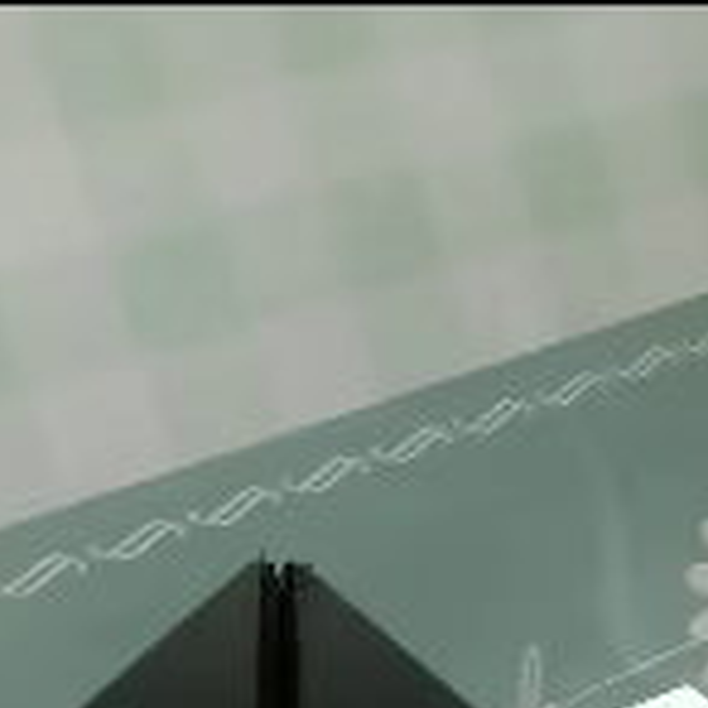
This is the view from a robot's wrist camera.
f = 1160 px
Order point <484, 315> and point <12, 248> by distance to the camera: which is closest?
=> point <12, 248>
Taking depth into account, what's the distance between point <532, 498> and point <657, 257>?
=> 4.3 inches
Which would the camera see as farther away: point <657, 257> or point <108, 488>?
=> point <657, 257>
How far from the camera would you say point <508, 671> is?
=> 16.9 inches
